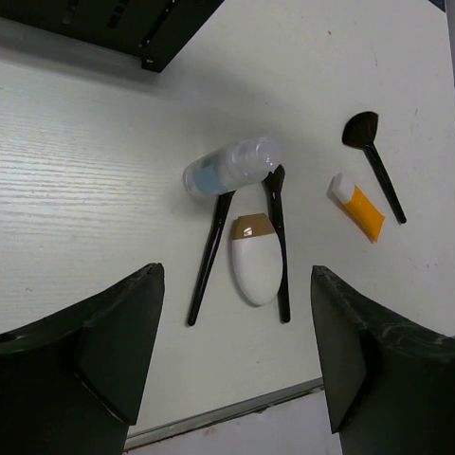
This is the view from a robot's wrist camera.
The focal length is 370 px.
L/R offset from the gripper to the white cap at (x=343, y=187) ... right by 130 mm
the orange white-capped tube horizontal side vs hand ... right
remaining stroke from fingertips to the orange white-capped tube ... 269 mm
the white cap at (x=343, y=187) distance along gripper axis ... 280 mm
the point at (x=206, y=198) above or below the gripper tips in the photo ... above
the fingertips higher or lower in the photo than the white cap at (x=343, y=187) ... lower
